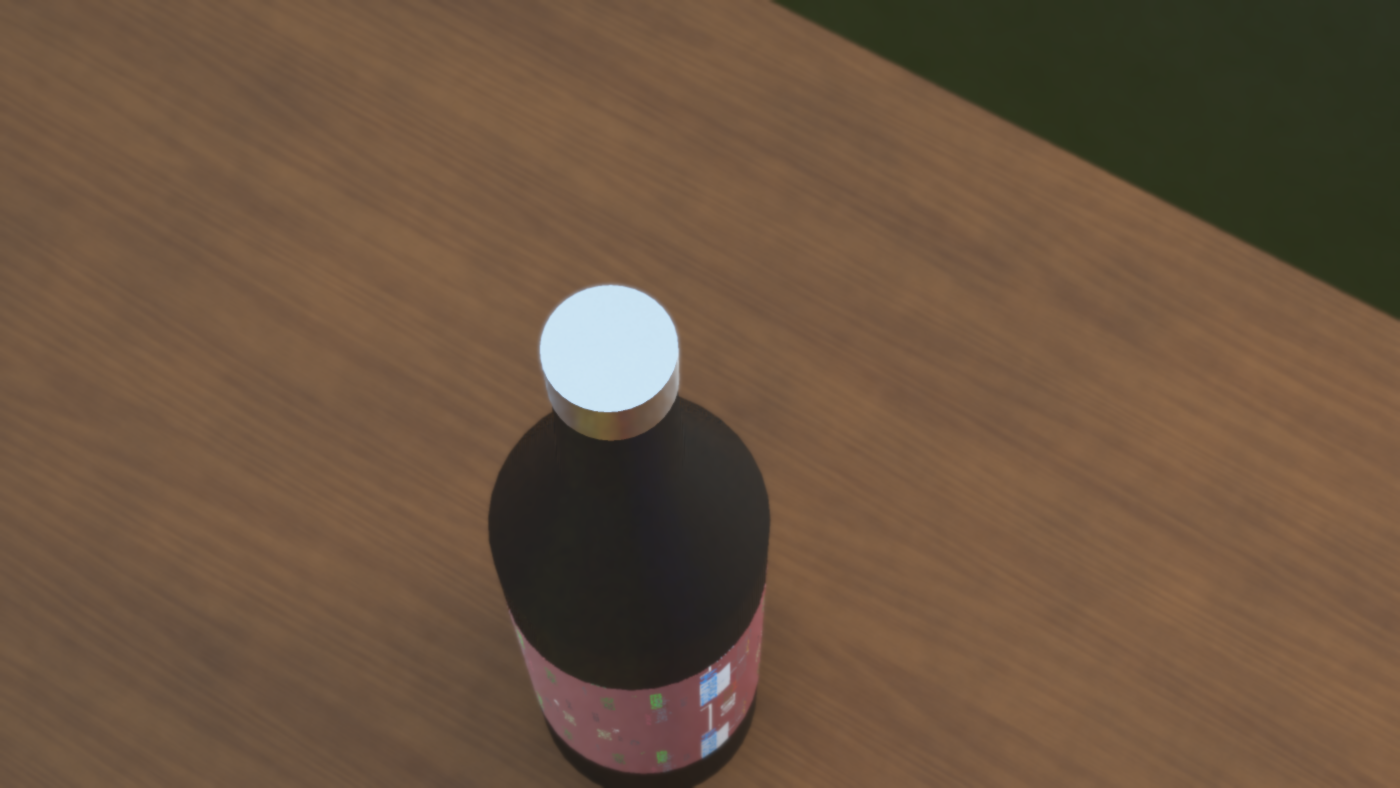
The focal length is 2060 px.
<question>Determine whether pixel (671, 738) or the bottle located at (632, 553) is closer to the camera.</question>
<answer>bottle located at (632, 553)</answer>
<question>Determine whether pixel (931, 71) or pixel (670, 505) is closer to the camera.</question>
<answer>pixel (670, 505)</answer>
<question>Determine whether pixel (536, 662) or pixel (373, 404) is closer to the camera.</question>
<answer>pixel (536, 662)</answer>
